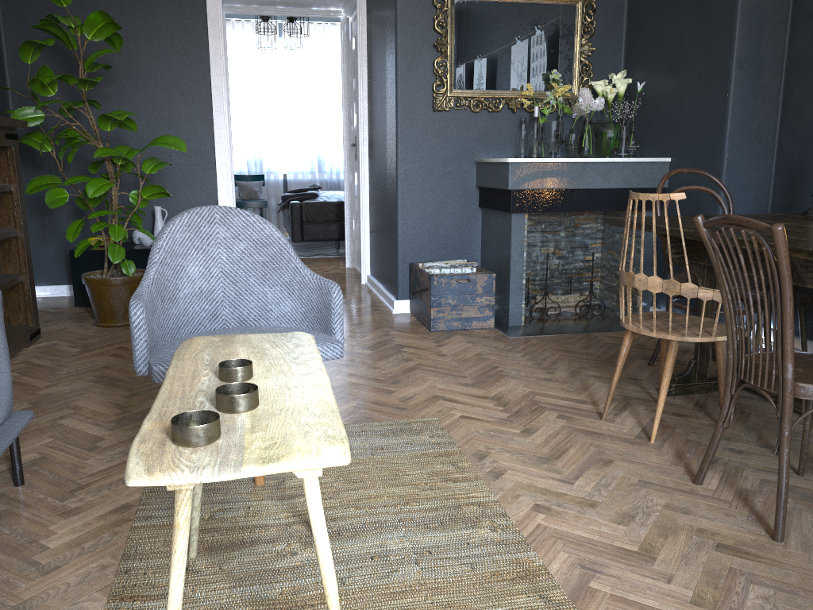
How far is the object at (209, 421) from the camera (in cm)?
119.9
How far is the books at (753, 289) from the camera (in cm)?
352.0
